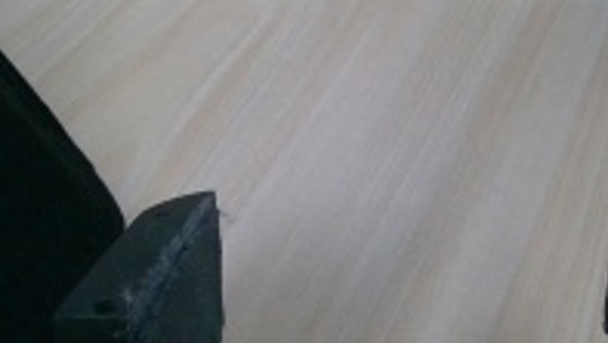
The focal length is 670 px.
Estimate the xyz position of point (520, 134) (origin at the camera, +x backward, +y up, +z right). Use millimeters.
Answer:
(-210, 12, 69)

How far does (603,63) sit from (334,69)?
3.67 inches

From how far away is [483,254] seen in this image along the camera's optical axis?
0.602 feet

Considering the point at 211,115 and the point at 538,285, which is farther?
the point at 211,115

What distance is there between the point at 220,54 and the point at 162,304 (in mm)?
185

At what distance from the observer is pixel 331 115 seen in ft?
0.74

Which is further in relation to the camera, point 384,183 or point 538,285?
point 384,183

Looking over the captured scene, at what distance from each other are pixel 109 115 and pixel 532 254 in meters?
0.15

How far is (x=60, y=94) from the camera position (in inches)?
9.86

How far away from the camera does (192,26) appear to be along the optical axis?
26.6cm

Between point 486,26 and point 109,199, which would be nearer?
point 109,199

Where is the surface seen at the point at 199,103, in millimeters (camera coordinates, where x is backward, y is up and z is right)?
(-238, 23, -36)

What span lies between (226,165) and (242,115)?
0.072 feet

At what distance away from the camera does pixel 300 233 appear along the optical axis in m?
0.20

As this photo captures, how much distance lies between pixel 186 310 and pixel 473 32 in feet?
0.61

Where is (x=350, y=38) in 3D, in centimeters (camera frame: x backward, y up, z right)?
(-24.9, 4.9, 1.8)

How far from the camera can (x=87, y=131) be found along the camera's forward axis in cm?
23.6

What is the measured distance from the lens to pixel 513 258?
182 millimetres

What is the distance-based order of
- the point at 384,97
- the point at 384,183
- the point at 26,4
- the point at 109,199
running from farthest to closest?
the point at 26,4 > the point at 384,97 > the point at 384,183 > the point at 109,199

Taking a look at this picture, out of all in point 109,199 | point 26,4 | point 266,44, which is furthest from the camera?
point 26,4

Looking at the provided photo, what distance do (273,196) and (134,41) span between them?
0.320ft

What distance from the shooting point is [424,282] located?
0.18m

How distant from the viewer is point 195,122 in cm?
23.2
